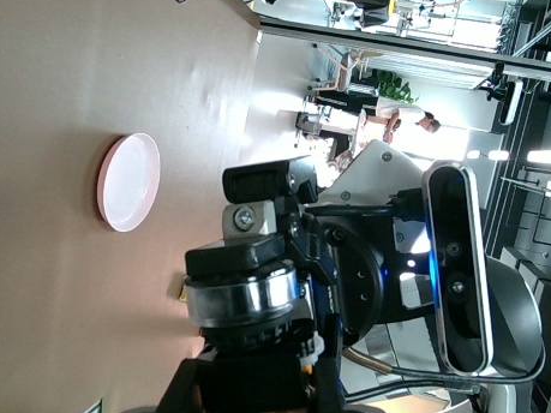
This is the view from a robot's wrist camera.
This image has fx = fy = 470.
### How much farther into the scene does point column 63, row 65 lie than point column 365, row 304?
Around 45.4 centimeters deeper.

### Report the depth value at point column 299, row 172.
18.9 centimeters or so.

### Estimate the real-world distance between point column 299, row 172 and point column 365, row 304.
About 7.3 centimeters, straight-line.

### Quick one: depth of point column 312, row 377?
14.7 centimeters or so.

